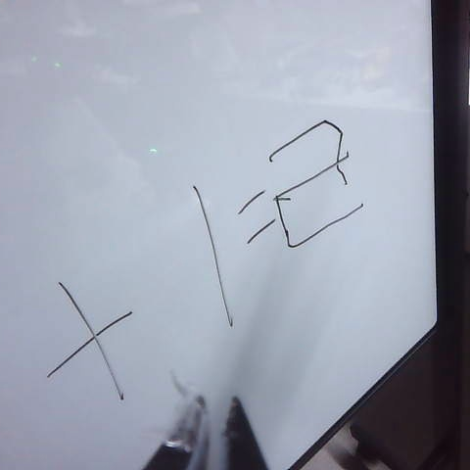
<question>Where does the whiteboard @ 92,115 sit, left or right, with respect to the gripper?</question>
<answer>left</answer>
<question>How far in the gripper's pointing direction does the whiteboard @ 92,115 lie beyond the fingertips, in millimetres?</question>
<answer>~177 millimetres</answer>
